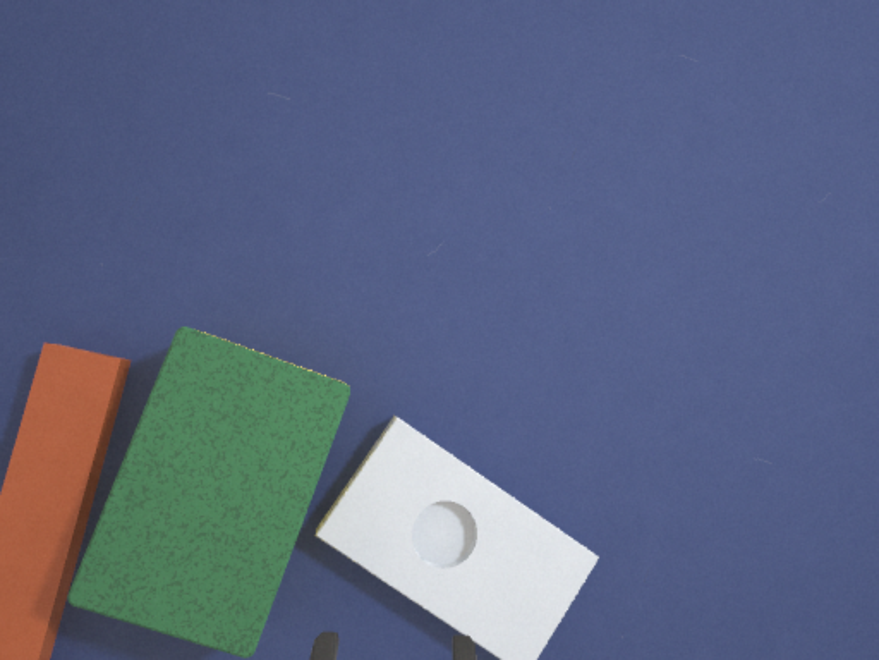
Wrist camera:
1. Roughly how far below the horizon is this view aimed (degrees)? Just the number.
81
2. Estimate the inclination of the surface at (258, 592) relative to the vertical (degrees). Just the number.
90
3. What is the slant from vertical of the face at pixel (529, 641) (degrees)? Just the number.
90
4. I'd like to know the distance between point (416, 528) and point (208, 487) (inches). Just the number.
2.9
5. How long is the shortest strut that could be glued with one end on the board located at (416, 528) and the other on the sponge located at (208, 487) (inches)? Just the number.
0.2
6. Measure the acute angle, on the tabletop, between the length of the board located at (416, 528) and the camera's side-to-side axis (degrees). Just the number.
35
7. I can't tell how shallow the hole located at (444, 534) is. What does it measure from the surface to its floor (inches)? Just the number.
0.2
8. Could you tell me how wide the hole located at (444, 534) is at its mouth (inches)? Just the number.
0.9
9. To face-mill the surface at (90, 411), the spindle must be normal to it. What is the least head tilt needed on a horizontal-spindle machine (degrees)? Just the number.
90
